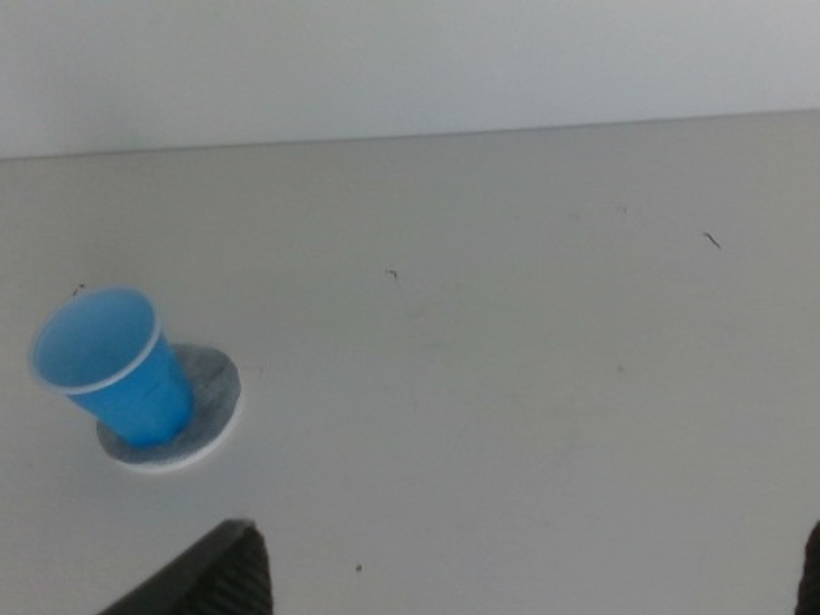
So how long's the cup at column 99, row 356? ~9.0 centimetres
For a two-finger grasp, how wide is the cup at column 99, row 356? ~5.9 centimetres
Tell me the distance from the camera to the cup at column 99, row 356. ~45.7 centimetres
